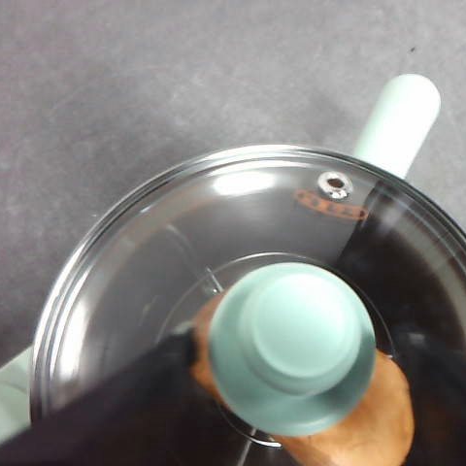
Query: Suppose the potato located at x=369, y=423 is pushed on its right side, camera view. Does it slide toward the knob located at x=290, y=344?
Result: Yes.
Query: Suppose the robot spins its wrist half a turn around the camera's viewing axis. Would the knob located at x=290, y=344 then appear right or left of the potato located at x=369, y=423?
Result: Right.
